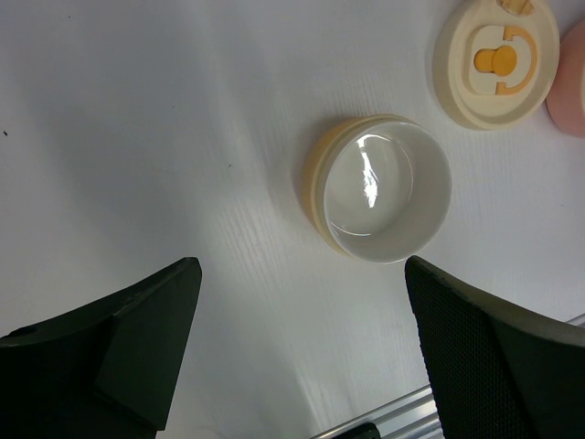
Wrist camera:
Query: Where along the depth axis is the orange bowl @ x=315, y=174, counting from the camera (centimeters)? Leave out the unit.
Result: 26.4
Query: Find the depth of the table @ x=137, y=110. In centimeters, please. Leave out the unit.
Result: 25.7
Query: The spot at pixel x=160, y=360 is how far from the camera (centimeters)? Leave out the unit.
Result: 11.0
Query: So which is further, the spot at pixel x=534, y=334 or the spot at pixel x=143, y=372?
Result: spot at pixel x=143, y=372
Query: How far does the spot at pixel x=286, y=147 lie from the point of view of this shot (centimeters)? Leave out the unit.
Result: 29.2
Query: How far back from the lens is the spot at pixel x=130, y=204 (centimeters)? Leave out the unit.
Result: 27.2
